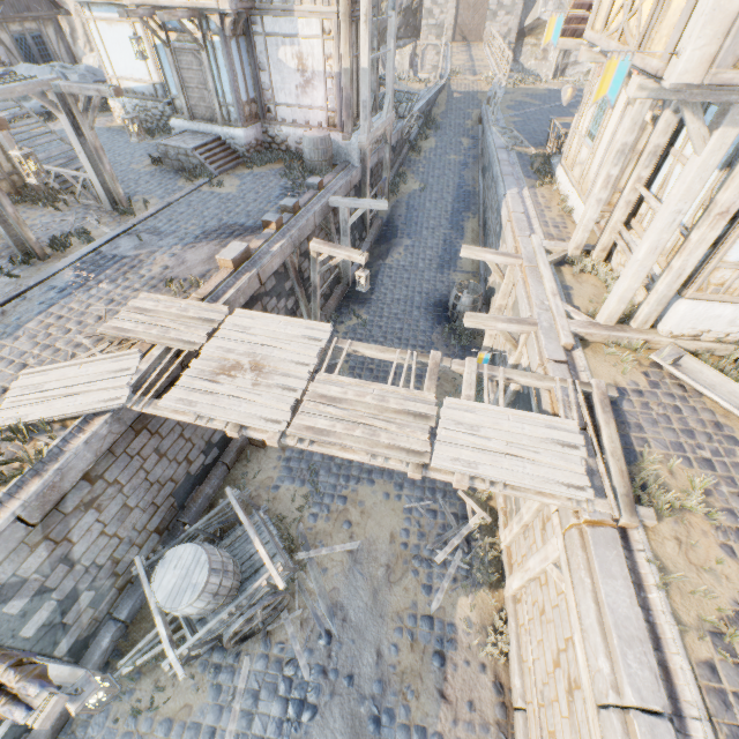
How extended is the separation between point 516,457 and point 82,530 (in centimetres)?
671

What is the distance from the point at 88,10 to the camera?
13.9m

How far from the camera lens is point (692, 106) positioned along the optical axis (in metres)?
4.62

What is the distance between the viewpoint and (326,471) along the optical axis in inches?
345

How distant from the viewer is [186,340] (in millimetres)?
6656

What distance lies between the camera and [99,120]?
16.9 meters

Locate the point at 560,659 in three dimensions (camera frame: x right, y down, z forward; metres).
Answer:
(2.52, 3.83, 4.88)

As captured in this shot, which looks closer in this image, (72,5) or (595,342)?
(595,342)

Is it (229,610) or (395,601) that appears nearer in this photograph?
(229,610)

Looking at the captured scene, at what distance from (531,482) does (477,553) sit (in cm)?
339

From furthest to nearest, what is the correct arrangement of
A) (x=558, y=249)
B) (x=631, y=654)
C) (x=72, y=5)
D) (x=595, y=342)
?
(x=72, y=5)
(x=558, y=249)
(x=595, y=342)
(x=631, y=654)

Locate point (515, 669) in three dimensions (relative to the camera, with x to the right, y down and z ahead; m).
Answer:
(2.40, 4.91, 6.06)

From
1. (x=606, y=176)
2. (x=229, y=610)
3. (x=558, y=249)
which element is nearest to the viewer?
(x=229, y=610)

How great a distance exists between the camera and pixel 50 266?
8.68 metres

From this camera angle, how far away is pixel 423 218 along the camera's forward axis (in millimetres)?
16188

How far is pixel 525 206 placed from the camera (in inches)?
440

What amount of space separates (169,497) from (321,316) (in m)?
6.80

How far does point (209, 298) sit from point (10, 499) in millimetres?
4535

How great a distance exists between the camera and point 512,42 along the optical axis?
117 ft

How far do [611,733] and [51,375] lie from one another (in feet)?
28.8

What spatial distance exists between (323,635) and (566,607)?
13.6ft

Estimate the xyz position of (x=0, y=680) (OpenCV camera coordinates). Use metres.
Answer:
(-3.85, 3.25, 3.86)

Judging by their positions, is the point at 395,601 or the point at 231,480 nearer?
the point at 395,601
